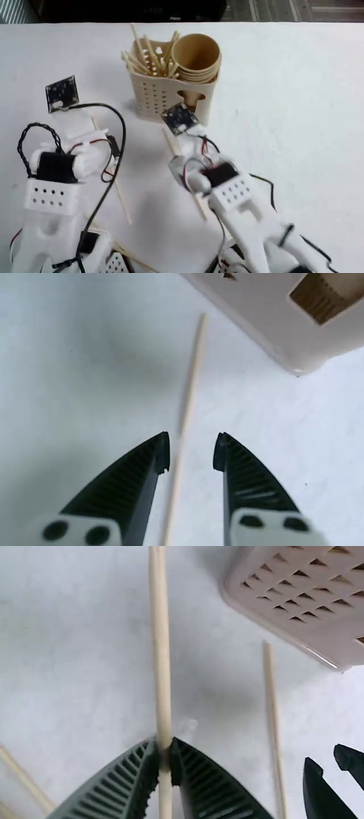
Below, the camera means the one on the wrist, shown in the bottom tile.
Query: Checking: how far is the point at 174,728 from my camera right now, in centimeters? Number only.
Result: 24.8
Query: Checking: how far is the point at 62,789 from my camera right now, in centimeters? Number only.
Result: 22.7
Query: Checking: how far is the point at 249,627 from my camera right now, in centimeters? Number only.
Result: 26.7
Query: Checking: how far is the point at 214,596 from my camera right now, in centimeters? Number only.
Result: 26.1
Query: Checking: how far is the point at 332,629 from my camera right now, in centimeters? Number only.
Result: 22.3
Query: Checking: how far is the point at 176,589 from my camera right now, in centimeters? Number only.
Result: 25.4
